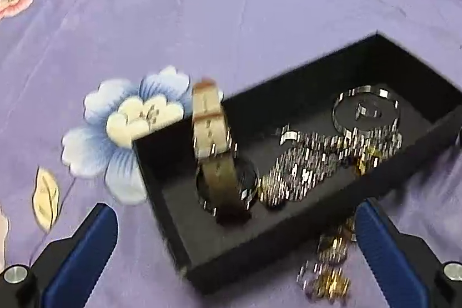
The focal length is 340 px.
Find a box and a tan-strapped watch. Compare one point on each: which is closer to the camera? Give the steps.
Box: at (232, 246), depth ≈ 14.2 cm
Tan-strapped watch: at (214, 146), depth ≈ 17.2 cm
Comparison: 14.2 < 17.2
Closer: box
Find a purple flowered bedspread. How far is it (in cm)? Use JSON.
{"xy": [7, 105], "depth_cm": 29.7}
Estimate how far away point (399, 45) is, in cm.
22.3
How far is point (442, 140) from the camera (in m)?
0.185
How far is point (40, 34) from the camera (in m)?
0.390
